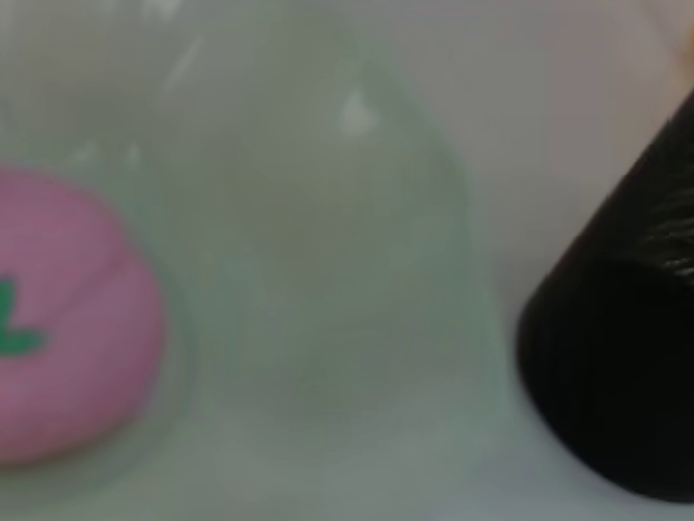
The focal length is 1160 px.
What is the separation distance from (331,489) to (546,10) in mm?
249

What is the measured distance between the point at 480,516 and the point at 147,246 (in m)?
0.12

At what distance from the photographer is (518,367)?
0.35 meters

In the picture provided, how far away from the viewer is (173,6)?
382mm

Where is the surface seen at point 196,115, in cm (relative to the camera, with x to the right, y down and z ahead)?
(-4.6, -4.5, 35.8)

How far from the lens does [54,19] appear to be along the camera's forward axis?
0.36 meters

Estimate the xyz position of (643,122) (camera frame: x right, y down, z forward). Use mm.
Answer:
(112, -52, 440)

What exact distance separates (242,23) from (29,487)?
181mm

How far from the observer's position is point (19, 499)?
11.06 inches

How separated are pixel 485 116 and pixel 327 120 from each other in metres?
0.07

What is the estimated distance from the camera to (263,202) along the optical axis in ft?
1.15

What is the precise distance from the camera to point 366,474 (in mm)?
305

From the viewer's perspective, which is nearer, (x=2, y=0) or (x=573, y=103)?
(x=2, y=0)

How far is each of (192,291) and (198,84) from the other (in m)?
0.07

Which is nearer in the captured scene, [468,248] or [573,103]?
[468,248]

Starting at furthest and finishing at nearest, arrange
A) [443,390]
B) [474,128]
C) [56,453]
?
[474,128]
[443,390]
[56,453]

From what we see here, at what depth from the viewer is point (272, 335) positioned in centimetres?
32.5

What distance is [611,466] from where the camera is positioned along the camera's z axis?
32.4cm

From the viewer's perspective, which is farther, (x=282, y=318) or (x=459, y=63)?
(x=459, y=63)

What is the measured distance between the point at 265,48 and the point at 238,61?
16 mm

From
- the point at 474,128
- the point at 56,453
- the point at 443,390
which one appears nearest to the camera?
the point at 56,453

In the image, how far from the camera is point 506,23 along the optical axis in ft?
1.50

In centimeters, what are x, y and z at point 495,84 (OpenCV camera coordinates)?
(5.5, -6.6, 43.2)
